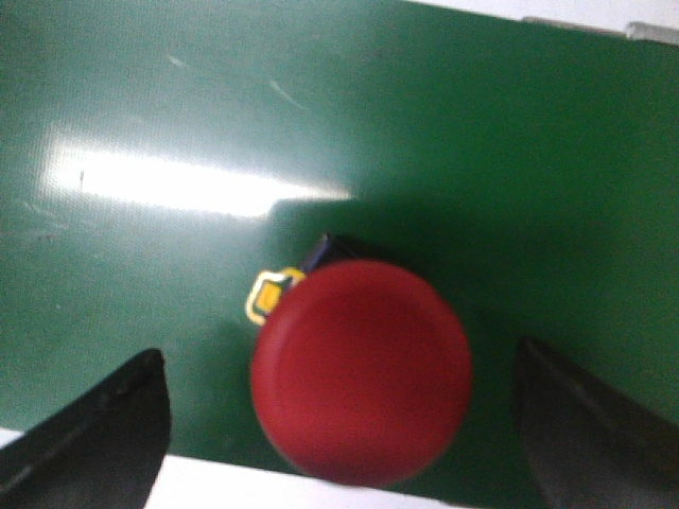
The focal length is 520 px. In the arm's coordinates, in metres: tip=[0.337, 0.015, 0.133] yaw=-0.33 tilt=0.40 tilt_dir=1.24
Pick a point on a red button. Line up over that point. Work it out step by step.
Red button: at (362, 363)
Spot straight below the gripper: (349, 385)
Gap right in the picture ~ 0.002 m
Gap up in the picture ~ 0.008 m
Picture right, in the arm's axes = (cos(yaw), sin(yaw)) = (cos(-0.33), sin(-0.33)) = (0.946, -0.324)
Picture up, in the arm's axes = (-sin(yaw), cos(yaw)) = (0.324, 0.946)
Move = gap right * picture right + gap up * picture up = 0.002 * (0.946, -0.324) + 0.008 * (0.324, 0.946) = (0.004, 0.007) m
Target = tip + move = (0.337, 0.015) + (0.004, 0.007) = (0.341, 0.022) m
Distance to move = sqrt(0.004**2 + 0.007**2) = 0.008 m
Lined up before moving (within 0.02 m)? 0.008 < 0.02, so yes
